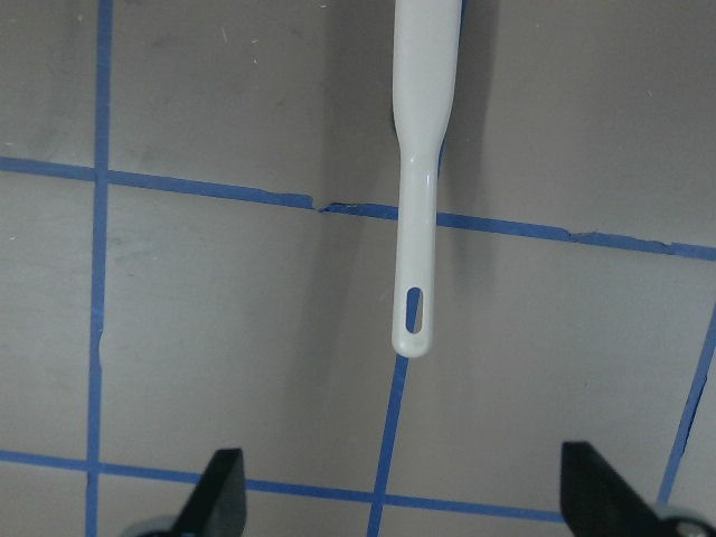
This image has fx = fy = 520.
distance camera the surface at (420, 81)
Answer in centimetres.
30.9

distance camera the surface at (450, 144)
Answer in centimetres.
36.9

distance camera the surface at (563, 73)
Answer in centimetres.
35.8

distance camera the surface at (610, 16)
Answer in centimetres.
35.0

